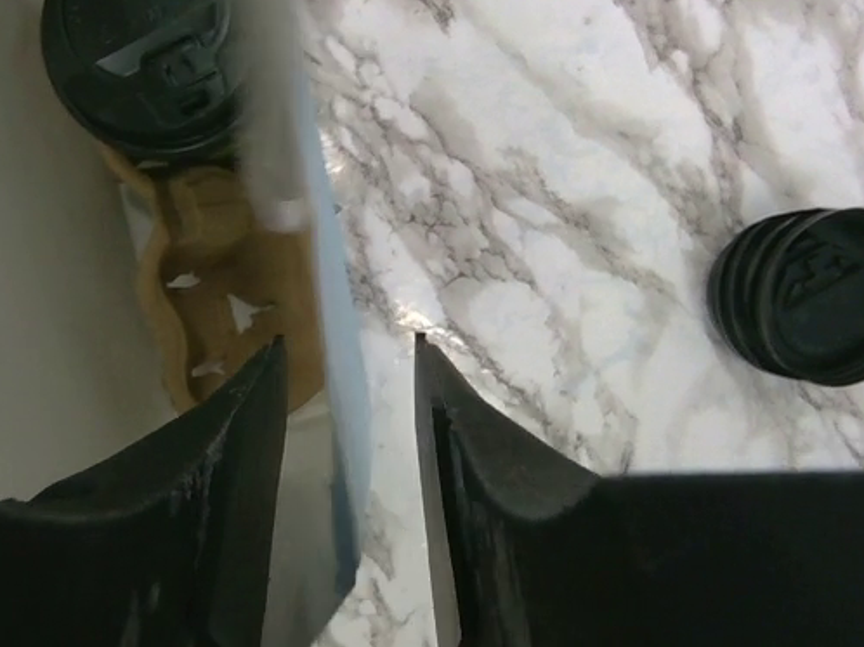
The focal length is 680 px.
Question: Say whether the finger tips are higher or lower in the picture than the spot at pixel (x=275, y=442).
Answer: higher

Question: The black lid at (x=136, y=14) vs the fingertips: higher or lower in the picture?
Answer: higher

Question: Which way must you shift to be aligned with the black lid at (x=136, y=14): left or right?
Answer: left

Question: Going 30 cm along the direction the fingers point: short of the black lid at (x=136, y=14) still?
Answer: no

